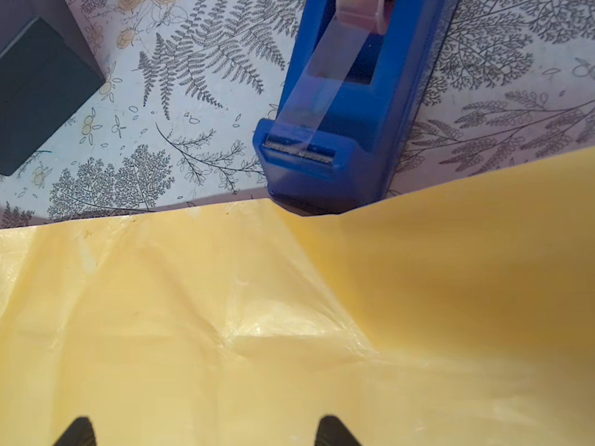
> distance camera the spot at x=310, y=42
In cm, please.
18.7 cm
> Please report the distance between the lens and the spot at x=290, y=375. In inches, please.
8.2 in
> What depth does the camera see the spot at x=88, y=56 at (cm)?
28.7 cm
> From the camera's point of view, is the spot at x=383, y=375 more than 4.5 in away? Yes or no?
yes
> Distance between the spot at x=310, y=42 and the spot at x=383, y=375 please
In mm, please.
155 mm
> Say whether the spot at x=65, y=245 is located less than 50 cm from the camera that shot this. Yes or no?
yes
